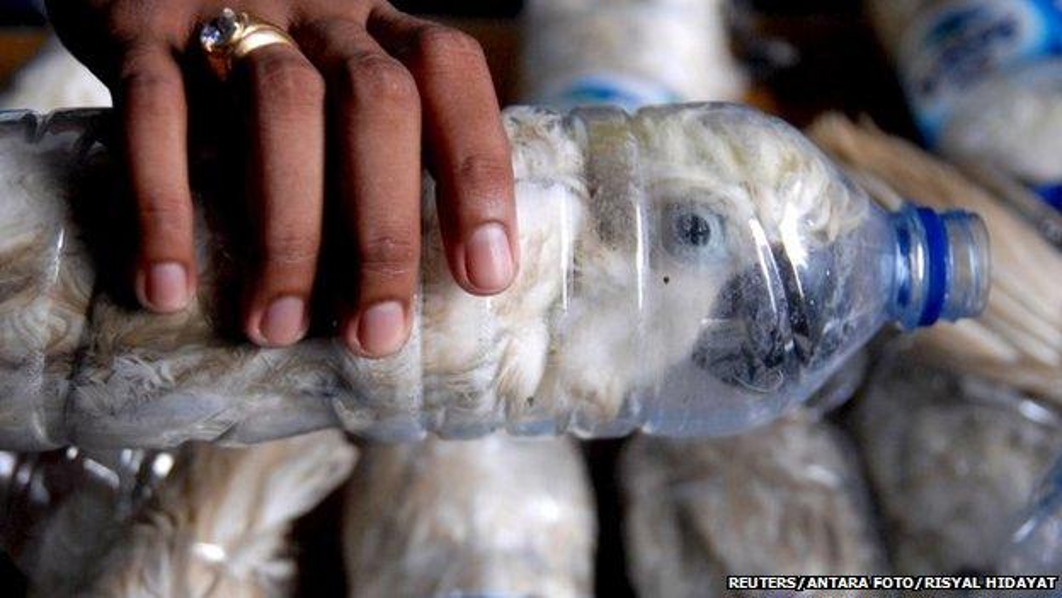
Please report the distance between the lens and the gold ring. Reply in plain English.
Looks like 38.4 cm.

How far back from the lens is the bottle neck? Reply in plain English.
That's 43.3 cm.

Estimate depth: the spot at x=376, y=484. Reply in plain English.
The depth is 49.2 cm.

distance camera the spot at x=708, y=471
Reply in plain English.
Approximately 49.9 cm.

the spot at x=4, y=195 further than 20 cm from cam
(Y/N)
Y.

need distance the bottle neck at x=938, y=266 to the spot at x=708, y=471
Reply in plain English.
Looks like 10.5 cm.

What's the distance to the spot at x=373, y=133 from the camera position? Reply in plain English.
Looks like 37.1 cm.

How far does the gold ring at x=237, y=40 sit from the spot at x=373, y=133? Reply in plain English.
About 4.3 cm apart.

